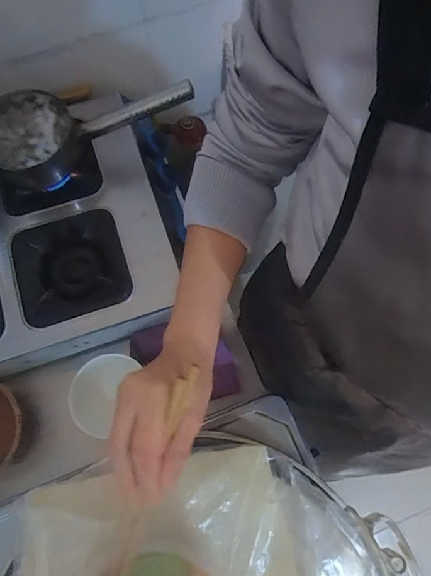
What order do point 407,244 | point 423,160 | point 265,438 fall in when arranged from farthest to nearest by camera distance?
point 265,438
point 407,244
point 423,160

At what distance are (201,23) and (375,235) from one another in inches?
32.50

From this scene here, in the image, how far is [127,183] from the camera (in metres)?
0.731

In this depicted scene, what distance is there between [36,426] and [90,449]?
10.9cm

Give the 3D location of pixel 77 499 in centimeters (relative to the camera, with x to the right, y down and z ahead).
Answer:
(-14.5, 22.1, 40.4)

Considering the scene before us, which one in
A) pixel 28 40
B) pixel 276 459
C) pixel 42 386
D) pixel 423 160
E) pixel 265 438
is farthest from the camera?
pixel 42 386

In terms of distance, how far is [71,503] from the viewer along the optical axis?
1.317ft

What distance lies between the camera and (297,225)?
12.98 inches

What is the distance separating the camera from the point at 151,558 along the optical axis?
344 millimetres

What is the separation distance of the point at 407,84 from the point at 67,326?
576 millimetres

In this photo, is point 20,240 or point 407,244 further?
point 20,240

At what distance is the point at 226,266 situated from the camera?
374 millimetres

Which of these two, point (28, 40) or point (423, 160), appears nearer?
point (423, 160)

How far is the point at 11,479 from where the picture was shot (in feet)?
2.231

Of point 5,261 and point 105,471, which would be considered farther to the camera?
point 5,261

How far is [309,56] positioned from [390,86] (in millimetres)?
51

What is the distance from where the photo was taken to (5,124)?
62.7cm

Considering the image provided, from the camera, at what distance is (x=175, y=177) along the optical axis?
75.0cm

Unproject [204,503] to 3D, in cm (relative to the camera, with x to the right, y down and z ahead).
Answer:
(-1.2, 22.3, 40.3)

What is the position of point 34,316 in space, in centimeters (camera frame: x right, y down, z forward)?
(-29.2, 4.6, 61.9)

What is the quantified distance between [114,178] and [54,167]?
4.51 inches

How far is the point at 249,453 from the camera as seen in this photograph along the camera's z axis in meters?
0.430

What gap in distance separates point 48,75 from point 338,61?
0.783m
